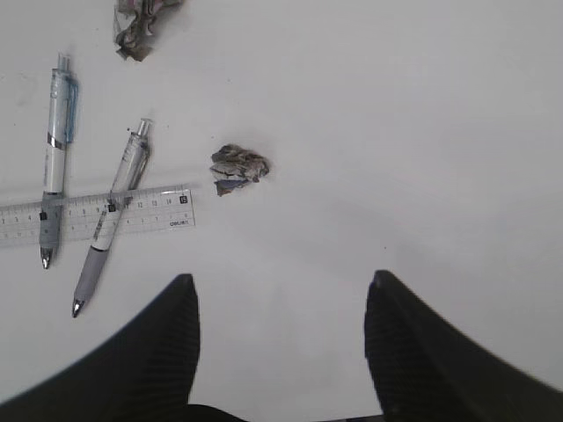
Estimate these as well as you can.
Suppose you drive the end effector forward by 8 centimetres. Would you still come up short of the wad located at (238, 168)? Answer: Yes
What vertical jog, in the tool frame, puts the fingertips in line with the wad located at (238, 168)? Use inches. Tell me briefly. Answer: Go 1.0 inches down.
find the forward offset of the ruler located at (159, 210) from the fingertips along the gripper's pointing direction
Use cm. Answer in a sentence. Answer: The approach-axis offset between the TCP and the ruler located at (159, 210) is 16.4 centimetres.
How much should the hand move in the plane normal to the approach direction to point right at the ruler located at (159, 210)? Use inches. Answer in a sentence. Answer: Move the gripper 3.1 inches to the left and 2.3 inches down.
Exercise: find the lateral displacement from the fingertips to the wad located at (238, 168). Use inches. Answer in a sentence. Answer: Measured left/right from the fingertips, the wad located at (238, 168) sits 0.9 inches to the left.
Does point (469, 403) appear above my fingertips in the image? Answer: No.
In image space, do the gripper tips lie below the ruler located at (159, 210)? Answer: Yes.
